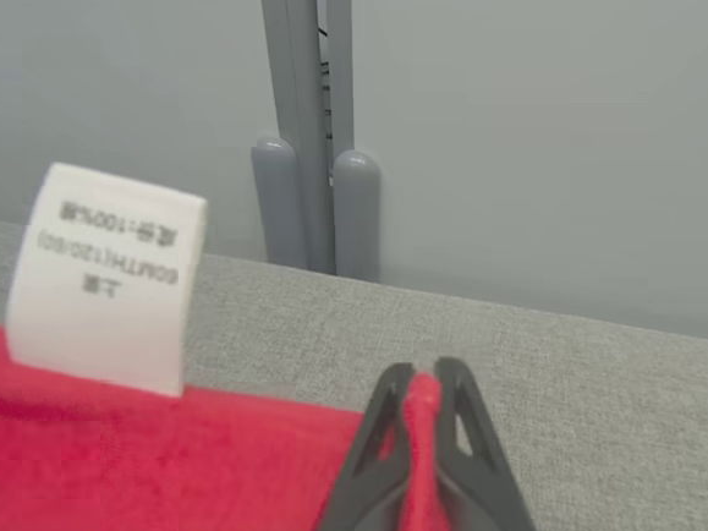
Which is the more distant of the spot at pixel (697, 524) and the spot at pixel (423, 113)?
the spot at pixel (423, 113)
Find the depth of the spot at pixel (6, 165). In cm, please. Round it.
approximately 62 cm
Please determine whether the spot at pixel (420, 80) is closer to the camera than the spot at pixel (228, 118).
yes
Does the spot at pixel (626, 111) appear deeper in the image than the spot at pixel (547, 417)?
yes
